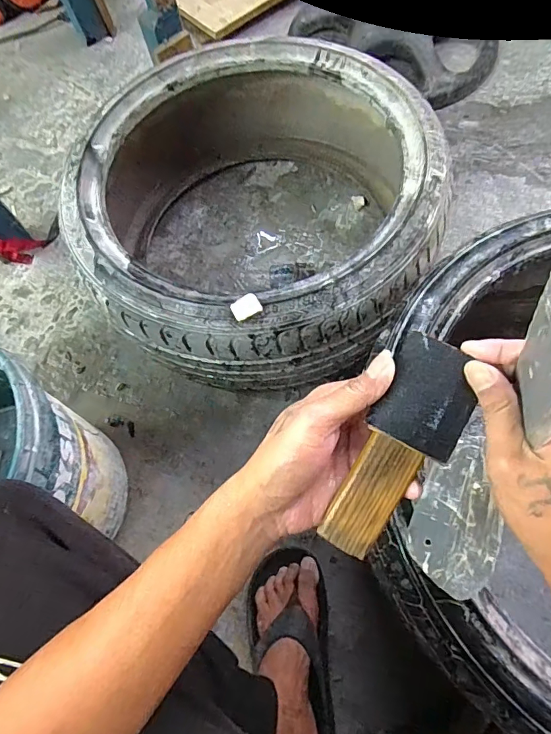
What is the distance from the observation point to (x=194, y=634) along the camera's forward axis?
0.951 ft

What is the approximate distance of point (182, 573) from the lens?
0.941ft

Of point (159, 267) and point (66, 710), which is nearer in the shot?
point (66, 710)

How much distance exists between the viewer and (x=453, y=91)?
1.010 metres

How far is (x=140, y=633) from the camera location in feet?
0.903

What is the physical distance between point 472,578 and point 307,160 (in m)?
0.857

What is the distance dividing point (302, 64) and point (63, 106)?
67.7 centimetres

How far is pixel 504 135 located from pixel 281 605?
1.030 metres

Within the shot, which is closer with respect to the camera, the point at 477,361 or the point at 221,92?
the point at 477,361

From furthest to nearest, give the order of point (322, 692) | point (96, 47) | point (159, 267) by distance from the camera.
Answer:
point (96, 47) > point (159, 267) > point (322, 692)

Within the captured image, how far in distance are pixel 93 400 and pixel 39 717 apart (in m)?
0.597

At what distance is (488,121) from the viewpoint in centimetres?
99.9

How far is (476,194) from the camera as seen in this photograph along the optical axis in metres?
0.923

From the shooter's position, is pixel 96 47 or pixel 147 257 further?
pixel 96 47

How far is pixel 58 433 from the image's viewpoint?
1.725 feet

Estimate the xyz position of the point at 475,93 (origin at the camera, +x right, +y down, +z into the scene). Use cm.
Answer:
(45.8, -62.6, 103.1)

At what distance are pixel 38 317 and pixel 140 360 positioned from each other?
0.241 meters

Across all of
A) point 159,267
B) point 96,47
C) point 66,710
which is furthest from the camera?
point 96,47

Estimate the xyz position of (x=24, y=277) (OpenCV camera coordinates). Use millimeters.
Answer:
(-516, -184, 925)

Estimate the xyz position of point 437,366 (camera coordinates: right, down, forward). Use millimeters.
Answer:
(105, -1, 291)

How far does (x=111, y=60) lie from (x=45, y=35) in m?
0.227

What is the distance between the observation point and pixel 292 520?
11.87 inches

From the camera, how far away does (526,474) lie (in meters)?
0.246
